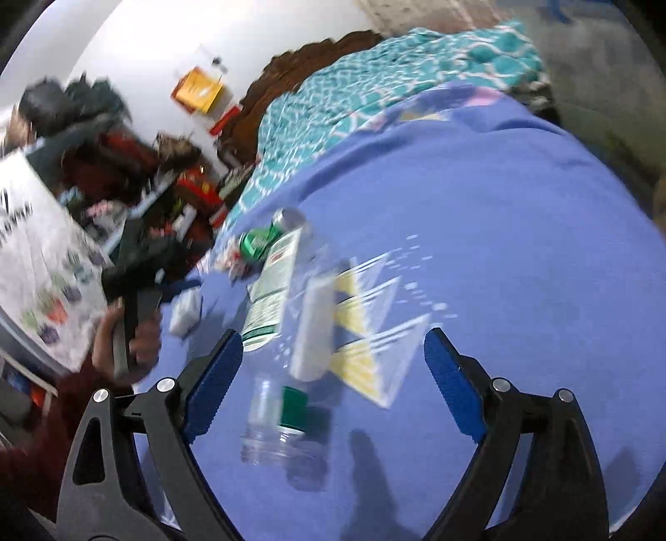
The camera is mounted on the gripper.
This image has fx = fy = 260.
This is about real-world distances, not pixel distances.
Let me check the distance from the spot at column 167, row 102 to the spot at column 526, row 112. 264.1 cm.
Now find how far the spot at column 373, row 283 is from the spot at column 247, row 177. 190.7 cm.
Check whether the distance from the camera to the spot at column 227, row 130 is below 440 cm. Yep.
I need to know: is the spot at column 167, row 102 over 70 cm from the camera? Yep.
